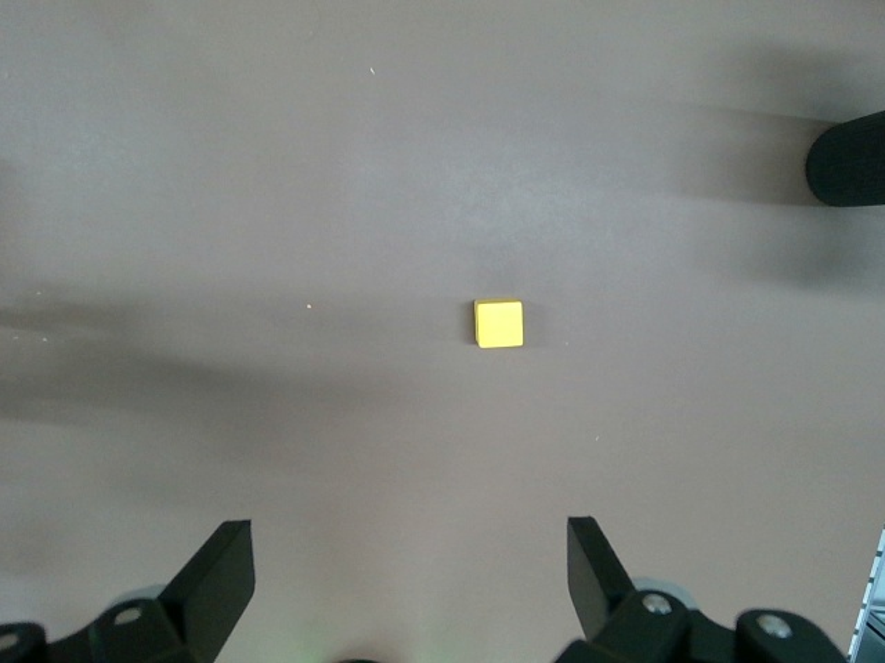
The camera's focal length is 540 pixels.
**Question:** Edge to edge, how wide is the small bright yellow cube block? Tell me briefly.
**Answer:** I'd put it at 2.0 inches.

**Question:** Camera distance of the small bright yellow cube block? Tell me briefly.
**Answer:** 23.2 inches from the camera.

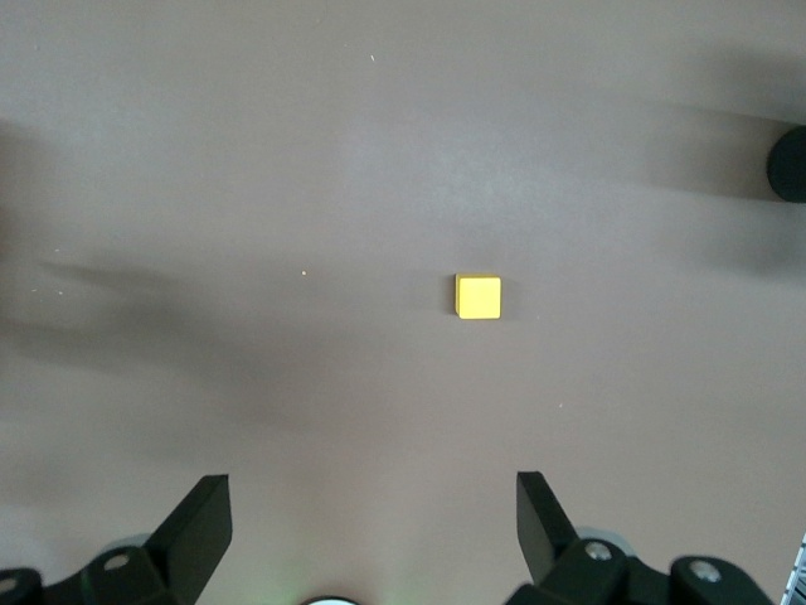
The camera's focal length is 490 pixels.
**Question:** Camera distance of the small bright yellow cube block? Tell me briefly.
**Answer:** 23.0 inches from the camera.

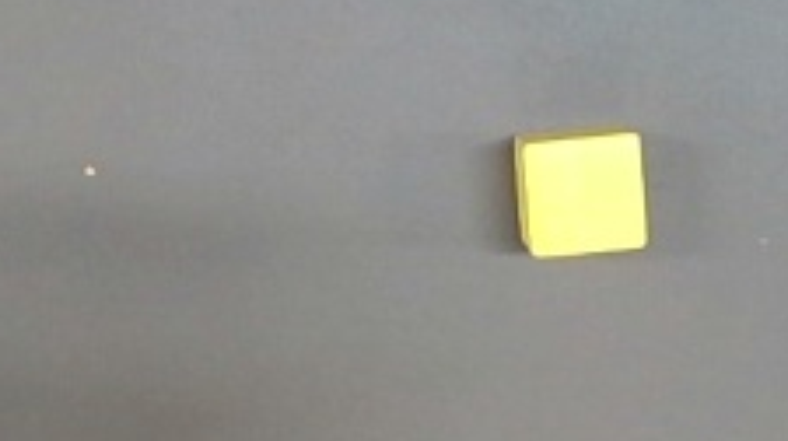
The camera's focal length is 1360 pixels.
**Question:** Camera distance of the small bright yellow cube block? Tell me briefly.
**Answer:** 22.5 inches from the camera.

